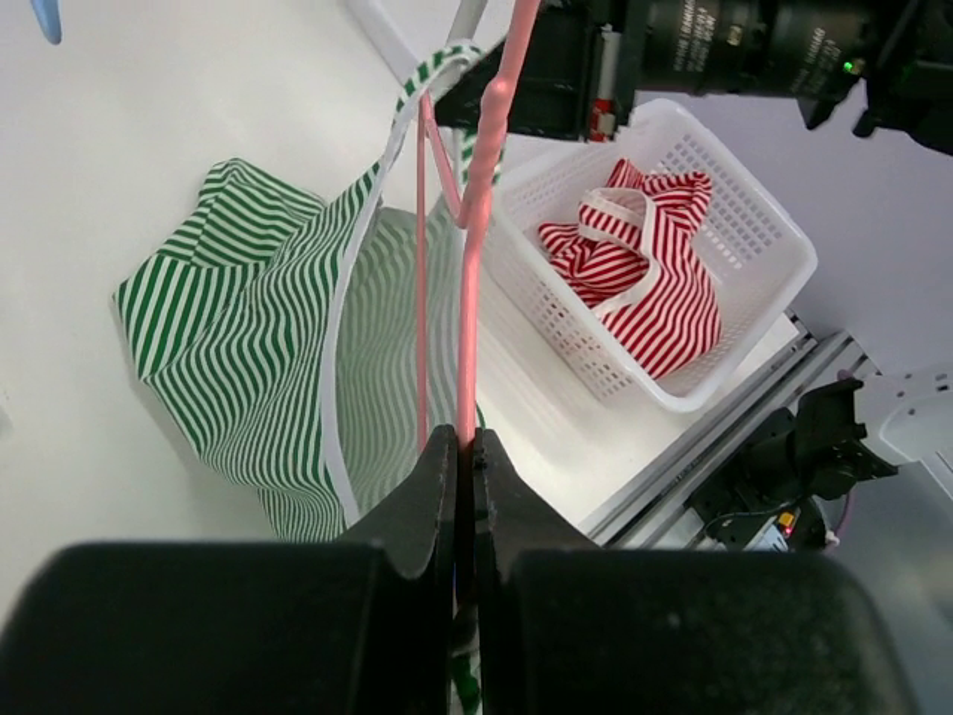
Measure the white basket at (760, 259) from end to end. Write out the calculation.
True span ≈ 26.4 cm
Endpoints: (553, 151), (741, 360)
Apparent span = √((741 − 553)² + (360 − 151)²) = 281 px
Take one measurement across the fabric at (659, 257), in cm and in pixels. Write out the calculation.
True span ≈ 18.7 cm
Endpoints: (603, 188), (719, 331)
Apparent span = √((719 − 603)² + (331 − 188)²) = 184 px
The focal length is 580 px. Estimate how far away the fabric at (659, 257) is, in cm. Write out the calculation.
Distance = focal length × true span / apparent span = 580 × 18.7 / 184 = 58.9 cm
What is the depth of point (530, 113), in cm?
29.6
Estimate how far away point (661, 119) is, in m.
0.68
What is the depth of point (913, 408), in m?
0.45
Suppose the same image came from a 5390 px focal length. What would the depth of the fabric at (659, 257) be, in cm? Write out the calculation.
Distance = focal length × true span / apparent span = 5390 × 18.7 / 184 = 547.8 cm
